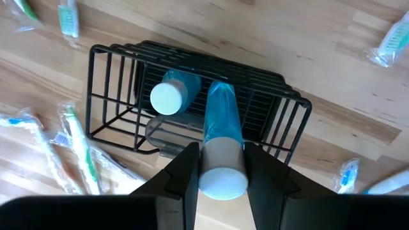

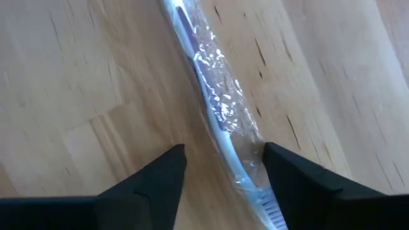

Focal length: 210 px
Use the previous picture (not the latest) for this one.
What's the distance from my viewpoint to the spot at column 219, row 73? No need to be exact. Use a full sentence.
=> The camera depth at the spot at column 219, row 73 is 17 cm.
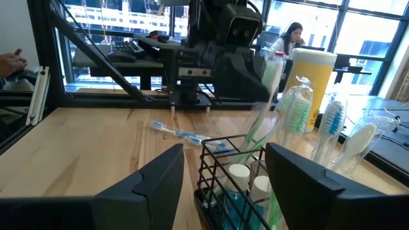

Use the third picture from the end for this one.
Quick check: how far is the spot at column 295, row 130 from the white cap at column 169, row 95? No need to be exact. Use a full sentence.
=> In the real scene, the spot at column 295, row 130 and the white cap at column 169, row 95 are separated by 17 cm, point to point.
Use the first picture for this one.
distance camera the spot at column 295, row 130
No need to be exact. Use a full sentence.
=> Looking through the camera, the spot at column 295, row 130 is about 24 cm away.
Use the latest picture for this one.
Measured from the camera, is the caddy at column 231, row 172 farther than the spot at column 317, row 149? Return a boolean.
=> True
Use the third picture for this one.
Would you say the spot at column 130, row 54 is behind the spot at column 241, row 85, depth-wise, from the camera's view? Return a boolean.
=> True
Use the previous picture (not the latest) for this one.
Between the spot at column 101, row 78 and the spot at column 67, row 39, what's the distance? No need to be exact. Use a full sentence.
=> In the real scene, the spot at column 101, row 78 and the spot at column 67, row 39 are separated by 2 cm, point to point.
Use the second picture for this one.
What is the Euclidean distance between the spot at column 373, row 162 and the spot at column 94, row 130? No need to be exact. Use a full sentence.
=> The straight-line distance between the spot at column 373, row 162 and the spot at column 94, row 130 is 13 cm.
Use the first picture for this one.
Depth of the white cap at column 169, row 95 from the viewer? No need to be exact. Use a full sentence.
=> Measured from the camera, the white cap at column 169, row 95 is 14 cm away.
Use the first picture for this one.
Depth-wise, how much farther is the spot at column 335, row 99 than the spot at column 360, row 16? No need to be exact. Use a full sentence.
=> Taking the spot at column 360, row 16 as the reference, the spot at column 335, row 99 is farther away by 3 cm.
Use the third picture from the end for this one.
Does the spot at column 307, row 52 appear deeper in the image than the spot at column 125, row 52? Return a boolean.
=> True
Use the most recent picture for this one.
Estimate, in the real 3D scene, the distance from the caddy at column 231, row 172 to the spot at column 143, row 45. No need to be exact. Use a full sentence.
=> distance from the caddy at column 231, row 172 to the spot at column 143, row 45 is roughly 99 cm
